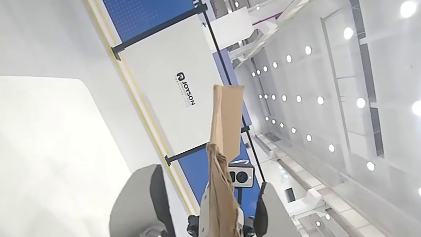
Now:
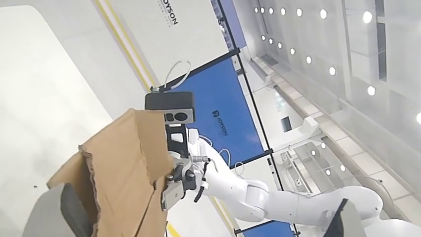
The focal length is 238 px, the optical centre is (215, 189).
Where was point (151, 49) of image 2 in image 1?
[168, 124]
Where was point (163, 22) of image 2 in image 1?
[182, 102]
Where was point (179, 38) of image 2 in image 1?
[195, 116]
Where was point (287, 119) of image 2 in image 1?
[290, 190]
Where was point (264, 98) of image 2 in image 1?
[268, 170]
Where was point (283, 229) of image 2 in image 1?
out of view
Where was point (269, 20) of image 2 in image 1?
[272, 105]
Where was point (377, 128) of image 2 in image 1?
[380, 201]
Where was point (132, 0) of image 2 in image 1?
[156, 83]
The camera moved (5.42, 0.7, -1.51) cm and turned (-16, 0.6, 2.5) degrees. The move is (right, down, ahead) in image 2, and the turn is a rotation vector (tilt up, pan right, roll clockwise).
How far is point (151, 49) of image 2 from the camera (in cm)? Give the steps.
Match in image 1: (168, 124)
Lens distortion: small
Corrected for the turn = (168, 124) rotated by (16, -0.6, -2.5) degrees = (154, 47)
Shift in x = 154 - 151 = 3 px, too small to triangulate
Estimated depth ≈ 266.9 cm
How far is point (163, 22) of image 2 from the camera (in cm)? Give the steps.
Match in image 1: (182, 102)
Lens distortion: too large to triangulate
Estimated depth ≈ 251.0 cm
